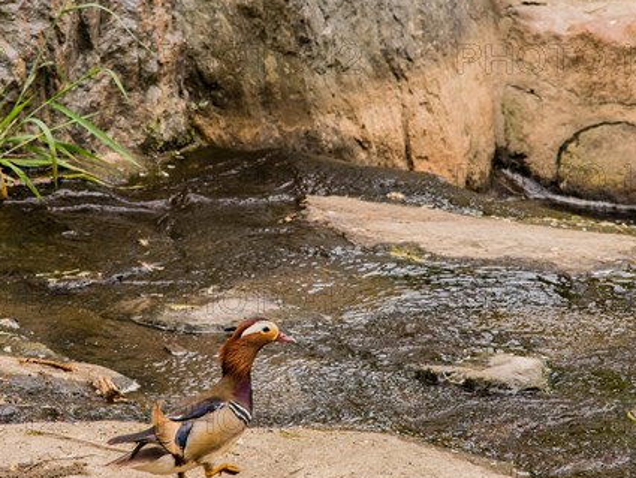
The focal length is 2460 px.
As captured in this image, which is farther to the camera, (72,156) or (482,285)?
(72,156)

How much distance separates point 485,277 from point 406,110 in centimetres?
485

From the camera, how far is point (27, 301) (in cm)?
1065

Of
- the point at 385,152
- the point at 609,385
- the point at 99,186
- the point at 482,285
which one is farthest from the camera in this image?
the point at 385,152

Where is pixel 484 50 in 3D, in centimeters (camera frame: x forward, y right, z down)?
(1723, 116, -132)

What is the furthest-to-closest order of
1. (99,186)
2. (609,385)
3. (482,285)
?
1. (99,186)
2. (482,285)
3. (609,385)

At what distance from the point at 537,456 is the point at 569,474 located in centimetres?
24

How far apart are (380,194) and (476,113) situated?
2.60 meters

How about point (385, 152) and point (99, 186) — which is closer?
point (99, 186)

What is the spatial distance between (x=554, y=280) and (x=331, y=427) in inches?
122

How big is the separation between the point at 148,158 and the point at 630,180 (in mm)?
3696

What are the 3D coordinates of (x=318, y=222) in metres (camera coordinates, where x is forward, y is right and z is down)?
(12.85, 0.00, -0.09)

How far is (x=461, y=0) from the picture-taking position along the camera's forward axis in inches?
664

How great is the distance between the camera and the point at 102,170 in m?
14.1

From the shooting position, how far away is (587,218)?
53.1 ft

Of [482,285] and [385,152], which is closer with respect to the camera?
[482,285]

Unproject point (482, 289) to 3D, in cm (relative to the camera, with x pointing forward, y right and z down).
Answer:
(1122, 75, 23)

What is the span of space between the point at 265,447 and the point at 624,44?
29.6ft

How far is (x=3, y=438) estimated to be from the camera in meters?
7.92

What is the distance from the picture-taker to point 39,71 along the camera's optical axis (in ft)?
45.2

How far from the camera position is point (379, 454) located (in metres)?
7.85

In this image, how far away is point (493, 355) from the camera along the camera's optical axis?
9.74m

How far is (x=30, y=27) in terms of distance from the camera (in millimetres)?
13576
